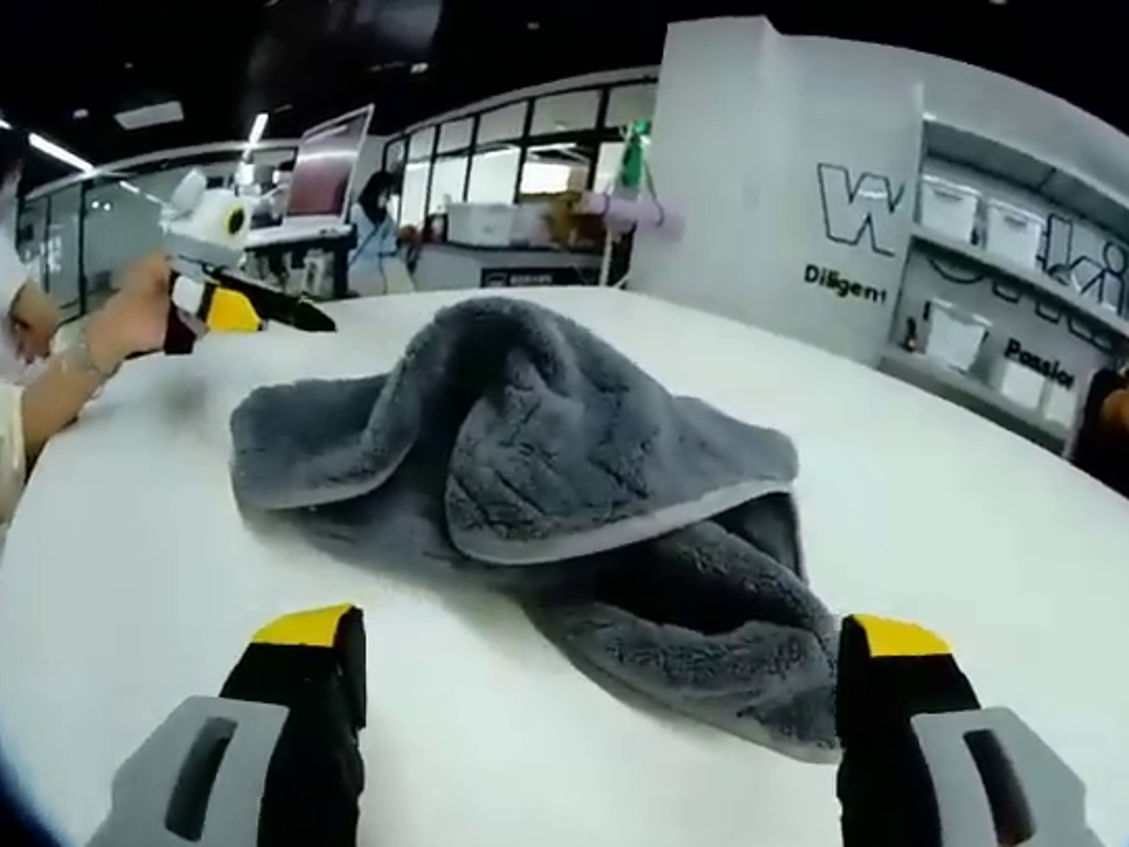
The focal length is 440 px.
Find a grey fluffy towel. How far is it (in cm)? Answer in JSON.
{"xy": [518, 460], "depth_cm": 15.8}
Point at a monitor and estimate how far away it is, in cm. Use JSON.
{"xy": [329, 148], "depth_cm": 65.8}
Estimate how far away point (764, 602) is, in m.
0.133
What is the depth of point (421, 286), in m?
2.544
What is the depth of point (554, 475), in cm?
15.7
